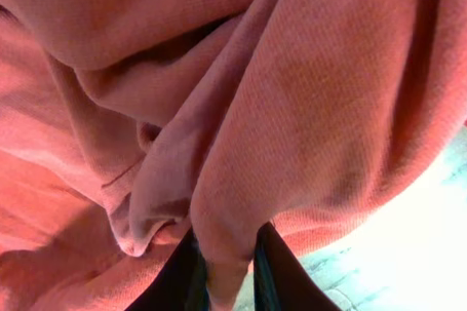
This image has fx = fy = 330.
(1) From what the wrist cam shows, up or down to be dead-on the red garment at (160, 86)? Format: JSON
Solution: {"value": "up"}
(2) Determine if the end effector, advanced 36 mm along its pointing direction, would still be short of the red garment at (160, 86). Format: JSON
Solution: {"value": false}
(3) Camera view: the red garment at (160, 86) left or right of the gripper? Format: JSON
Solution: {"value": "left"}
